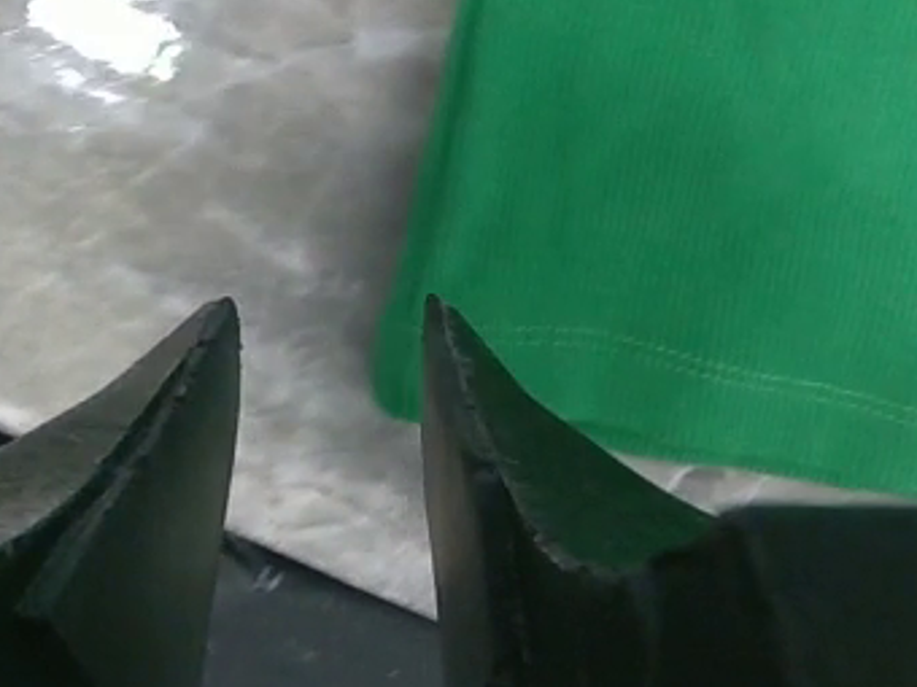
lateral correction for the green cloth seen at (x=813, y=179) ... 8.0 centimeters to the right.
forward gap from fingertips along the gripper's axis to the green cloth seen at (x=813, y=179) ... 3.6 centimeters.
